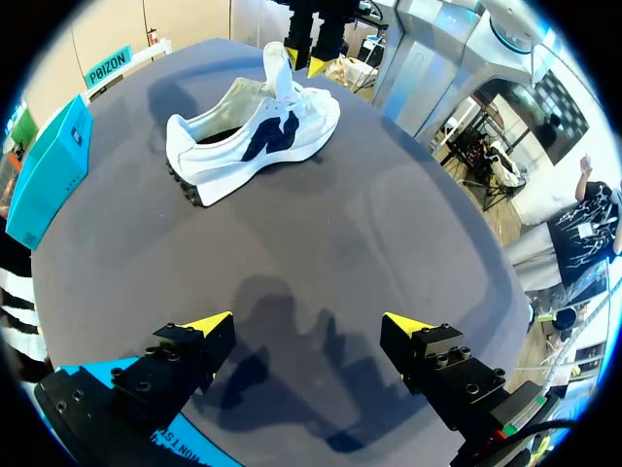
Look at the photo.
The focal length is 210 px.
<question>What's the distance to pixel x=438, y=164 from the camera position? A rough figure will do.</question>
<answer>Approx. 371 mm</answer>
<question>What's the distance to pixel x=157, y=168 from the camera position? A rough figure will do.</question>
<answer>Approx. 263 mm</answer>
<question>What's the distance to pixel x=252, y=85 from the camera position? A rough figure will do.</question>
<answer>Approx. 207 mm</answer>
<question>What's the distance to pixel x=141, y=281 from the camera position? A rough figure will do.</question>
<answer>Approx. 202 mm</answer>
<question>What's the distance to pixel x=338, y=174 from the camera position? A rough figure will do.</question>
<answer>Approx. 306 mm</answer>
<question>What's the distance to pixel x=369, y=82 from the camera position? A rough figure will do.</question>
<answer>Approx. 1755 mm</answer>
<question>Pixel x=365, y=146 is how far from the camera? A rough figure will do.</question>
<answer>Approx. 343 mm</answer>
